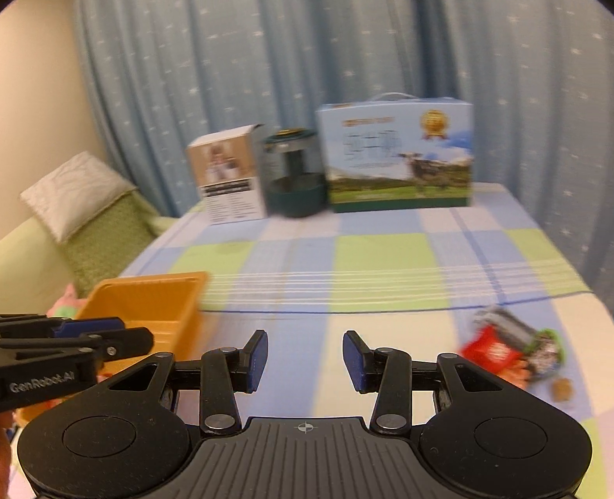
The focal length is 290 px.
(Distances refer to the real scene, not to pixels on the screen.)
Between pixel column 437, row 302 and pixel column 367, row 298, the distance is 90 mm.
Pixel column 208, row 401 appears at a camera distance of 62 mm.
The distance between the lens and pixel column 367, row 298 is 360 mm.
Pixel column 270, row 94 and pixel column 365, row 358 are 862 mm apart.
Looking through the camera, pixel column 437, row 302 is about 330 mm away.
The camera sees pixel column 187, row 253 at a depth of 540 mm.
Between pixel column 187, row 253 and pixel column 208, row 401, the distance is 523 mm.
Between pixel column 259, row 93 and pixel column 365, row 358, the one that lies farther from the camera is pixel column 259, row 93.
